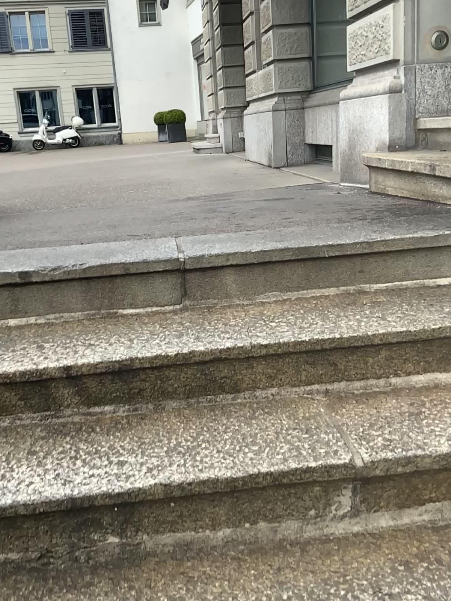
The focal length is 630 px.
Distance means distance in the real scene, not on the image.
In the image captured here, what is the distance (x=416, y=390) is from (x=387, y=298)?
1.16 ft

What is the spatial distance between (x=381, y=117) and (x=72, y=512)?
2.90m

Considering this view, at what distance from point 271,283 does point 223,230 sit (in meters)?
0.33

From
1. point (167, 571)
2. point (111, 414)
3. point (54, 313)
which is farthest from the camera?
point (54, 313)

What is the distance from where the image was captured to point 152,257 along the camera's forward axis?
1.90 meters

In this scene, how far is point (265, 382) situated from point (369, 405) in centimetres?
27

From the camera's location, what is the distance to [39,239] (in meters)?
2.32

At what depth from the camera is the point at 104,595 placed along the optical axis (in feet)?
4.20

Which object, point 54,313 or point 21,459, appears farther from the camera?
point 54,313

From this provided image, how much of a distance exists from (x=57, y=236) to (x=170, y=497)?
1275 mm

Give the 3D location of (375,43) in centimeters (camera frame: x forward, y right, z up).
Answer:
(356, 85, 146)

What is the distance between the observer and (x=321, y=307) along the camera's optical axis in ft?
6.14

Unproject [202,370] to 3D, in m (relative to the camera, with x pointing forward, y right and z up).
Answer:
(1.68, -0.06, -0.18)

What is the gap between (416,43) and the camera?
3.28 metres

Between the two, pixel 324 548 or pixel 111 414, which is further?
pixel 111 414

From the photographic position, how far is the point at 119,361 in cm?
164

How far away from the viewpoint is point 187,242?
203cm

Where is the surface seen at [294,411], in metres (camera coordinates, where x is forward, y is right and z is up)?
(1.61, 0.17, -0.28)

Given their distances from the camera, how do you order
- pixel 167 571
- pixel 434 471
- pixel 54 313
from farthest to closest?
pixel 54 313 → pixel 434 471 → pixel 167 571

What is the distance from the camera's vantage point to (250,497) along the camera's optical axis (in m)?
1.41

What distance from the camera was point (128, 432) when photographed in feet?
5.06

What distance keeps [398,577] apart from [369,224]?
3.82 feet
